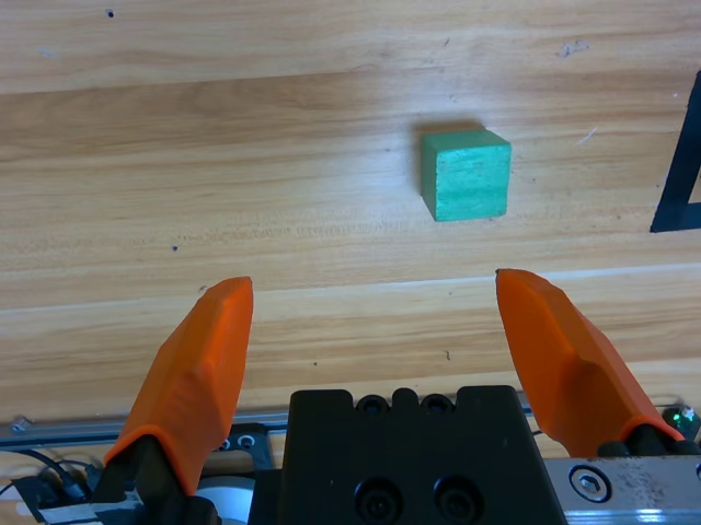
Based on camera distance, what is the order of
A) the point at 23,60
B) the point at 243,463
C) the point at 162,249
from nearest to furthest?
the point at 23,60
the point at 162,249
the point at 243,463

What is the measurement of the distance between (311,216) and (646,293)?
0.257m

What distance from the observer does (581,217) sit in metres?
0.289

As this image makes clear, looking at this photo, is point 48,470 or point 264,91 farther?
point 48,470

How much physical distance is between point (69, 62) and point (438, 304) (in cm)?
27.3

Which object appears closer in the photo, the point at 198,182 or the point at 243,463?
the point at 198,182

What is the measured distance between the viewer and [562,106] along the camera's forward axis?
0.834ft

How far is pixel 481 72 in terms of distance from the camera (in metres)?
0.244

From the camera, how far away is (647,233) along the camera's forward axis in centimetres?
29.6

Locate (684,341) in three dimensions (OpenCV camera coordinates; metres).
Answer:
(0.270, 0.062, 0.344)

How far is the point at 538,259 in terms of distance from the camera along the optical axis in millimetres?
303

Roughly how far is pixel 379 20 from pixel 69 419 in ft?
1.261

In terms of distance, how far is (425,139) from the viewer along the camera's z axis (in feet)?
0.826

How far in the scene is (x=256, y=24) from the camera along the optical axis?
228mm

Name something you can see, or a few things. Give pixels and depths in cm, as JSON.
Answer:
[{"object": "teal-green cube", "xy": [466, 176], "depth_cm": 23.0}]

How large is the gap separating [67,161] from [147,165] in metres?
0.048

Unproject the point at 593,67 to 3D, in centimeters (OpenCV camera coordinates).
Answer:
(14.0, -11.4, 24.4)

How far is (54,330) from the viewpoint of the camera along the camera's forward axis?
31.6cm
